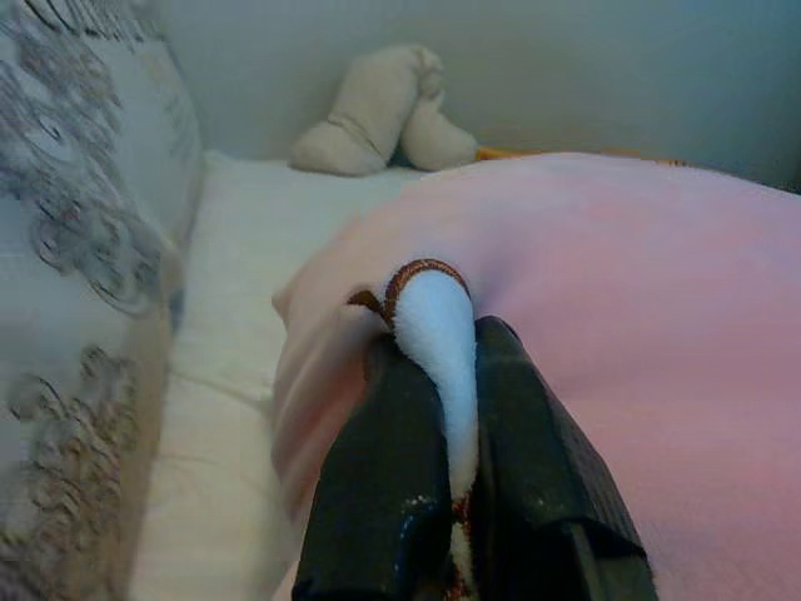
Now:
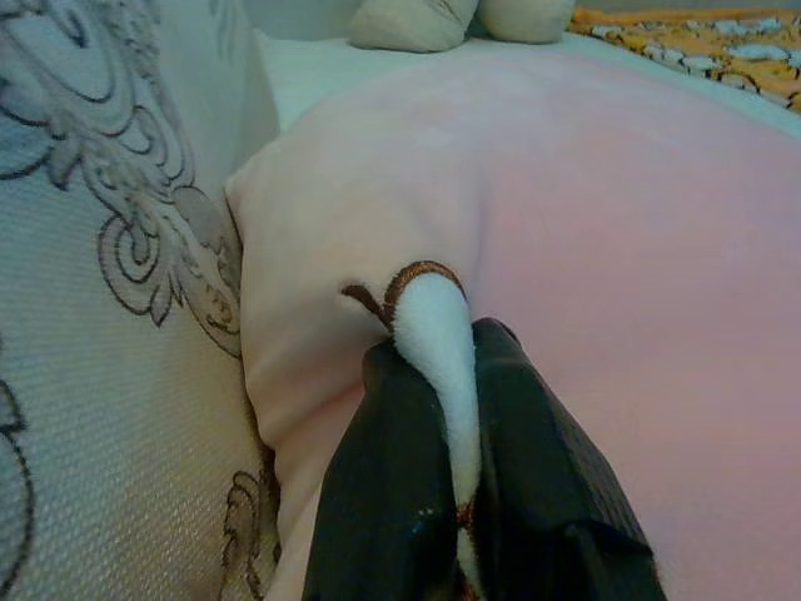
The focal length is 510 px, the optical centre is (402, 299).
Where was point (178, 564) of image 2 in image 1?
out of view
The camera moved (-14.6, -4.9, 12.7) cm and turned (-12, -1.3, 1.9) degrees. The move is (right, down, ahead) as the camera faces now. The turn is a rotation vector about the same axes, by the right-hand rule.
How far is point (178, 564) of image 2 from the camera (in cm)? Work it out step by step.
Match in image 1: out of view, so can't triangulate
Depth: about 10.7 cm
